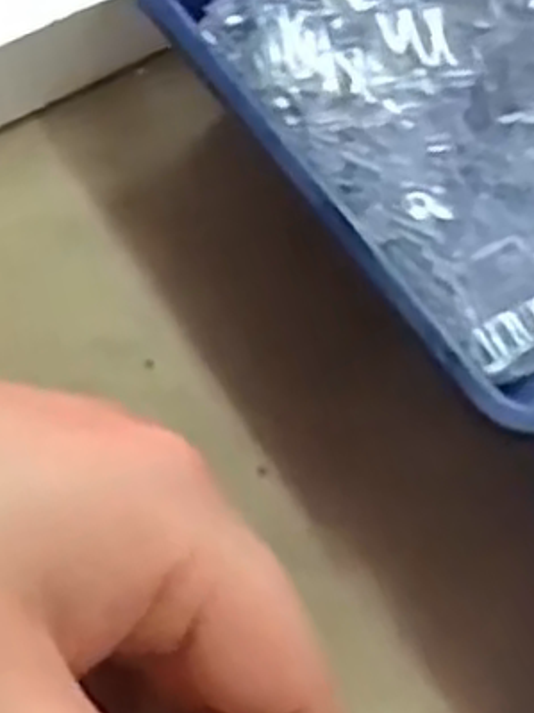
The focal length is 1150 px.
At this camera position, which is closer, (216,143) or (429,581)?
(429,581)

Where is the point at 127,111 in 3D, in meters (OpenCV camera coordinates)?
(-0.038, -0.067, 0.308)

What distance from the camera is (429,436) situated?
28.2 centimetres

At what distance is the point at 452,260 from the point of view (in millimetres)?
253

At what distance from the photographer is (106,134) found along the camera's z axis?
0.305m

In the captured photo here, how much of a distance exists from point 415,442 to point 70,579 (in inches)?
5.45

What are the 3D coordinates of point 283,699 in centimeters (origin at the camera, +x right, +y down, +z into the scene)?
(0.2, 4.8, 17.3)

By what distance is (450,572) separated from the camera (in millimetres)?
279

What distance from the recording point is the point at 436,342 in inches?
9.20

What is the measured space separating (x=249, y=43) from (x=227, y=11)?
10 millimetres

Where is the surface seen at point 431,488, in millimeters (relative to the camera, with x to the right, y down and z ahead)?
(38, 30, 282)

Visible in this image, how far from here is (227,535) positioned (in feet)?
0.560

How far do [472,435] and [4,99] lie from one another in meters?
0.142

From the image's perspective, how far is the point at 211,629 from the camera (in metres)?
0.169

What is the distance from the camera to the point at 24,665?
0.156 meters

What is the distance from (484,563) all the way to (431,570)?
0.012 m

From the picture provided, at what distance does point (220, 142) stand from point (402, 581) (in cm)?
12.1

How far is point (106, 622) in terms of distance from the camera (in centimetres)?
16.3

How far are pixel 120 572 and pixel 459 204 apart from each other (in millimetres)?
135
